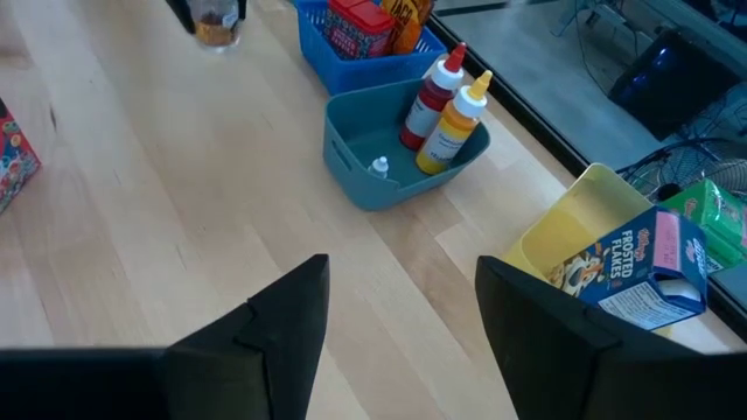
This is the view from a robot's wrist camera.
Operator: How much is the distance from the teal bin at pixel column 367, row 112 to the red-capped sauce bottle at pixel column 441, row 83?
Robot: Approx. 7.8 cm.
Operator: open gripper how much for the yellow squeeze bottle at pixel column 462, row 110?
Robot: Approx. 3.1 cm.
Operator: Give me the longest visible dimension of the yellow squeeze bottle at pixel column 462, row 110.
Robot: Approx. 11.5 cm.
